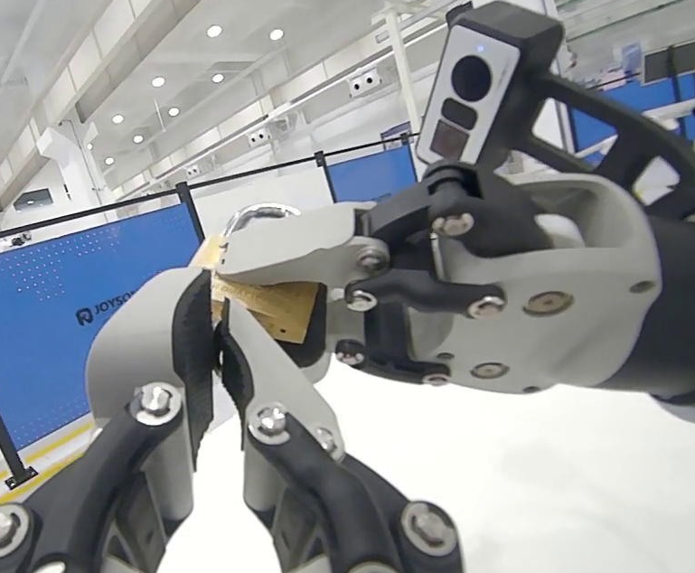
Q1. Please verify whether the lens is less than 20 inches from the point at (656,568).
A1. Yep.

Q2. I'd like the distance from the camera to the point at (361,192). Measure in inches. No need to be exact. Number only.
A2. 160

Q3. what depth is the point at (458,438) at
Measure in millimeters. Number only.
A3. 476

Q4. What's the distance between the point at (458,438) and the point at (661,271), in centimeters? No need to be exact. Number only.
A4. 38

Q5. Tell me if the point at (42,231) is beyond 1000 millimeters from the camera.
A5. Yep.

